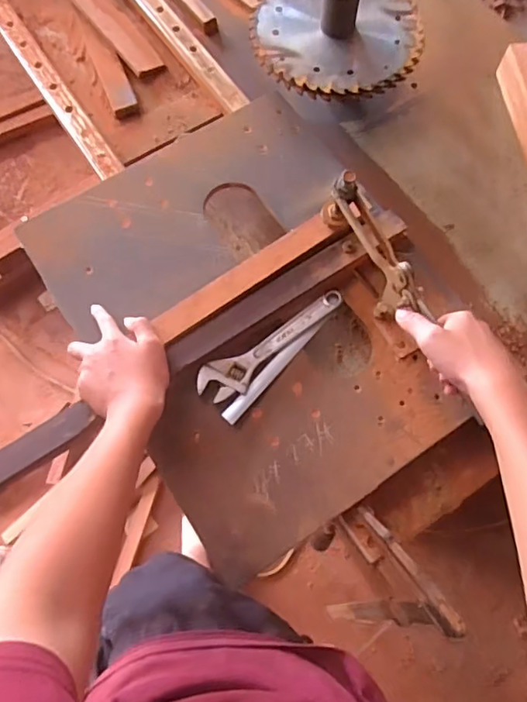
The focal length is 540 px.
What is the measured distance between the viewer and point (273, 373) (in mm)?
600

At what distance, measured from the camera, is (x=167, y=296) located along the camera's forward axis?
0.659 m

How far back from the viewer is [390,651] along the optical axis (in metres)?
1.245

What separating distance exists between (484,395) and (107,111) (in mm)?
677

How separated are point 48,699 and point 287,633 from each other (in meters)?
0.369

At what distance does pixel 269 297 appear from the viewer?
24.40 inches

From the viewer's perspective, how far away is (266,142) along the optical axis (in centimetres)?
72.5

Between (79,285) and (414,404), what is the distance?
41.2cm

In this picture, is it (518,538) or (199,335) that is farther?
(199,335)

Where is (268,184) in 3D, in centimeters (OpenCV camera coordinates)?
(0.7, -21.5, 69.9)

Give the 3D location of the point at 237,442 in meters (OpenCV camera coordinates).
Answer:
(-0.028, 0.097, 0.574)

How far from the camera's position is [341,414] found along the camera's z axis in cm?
58.9

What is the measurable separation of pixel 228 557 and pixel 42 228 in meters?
0.446

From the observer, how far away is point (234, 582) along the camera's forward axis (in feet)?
1.733

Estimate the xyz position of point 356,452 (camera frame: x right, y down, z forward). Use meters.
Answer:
(0.100, 0.109, 0.577)

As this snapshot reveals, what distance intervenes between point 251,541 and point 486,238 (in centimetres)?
50.5

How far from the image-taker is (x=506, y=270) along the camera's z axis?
0.712 metres

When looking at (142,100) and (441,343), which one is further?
(142,100)

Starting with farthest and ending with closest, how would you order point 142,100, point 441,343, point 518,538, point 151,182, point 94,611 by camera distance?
point 142,100
point 151,182
point 441,343
point 518,538
point 94,611

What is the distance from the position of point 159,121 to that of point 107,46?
15.9cm

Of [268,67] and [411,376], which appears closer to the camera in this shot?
[411,376]

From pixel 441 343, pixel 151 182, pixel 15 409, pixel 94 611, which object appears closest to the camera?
pixel 94 611

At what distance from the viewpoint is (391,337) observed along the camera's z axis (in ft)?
2.020
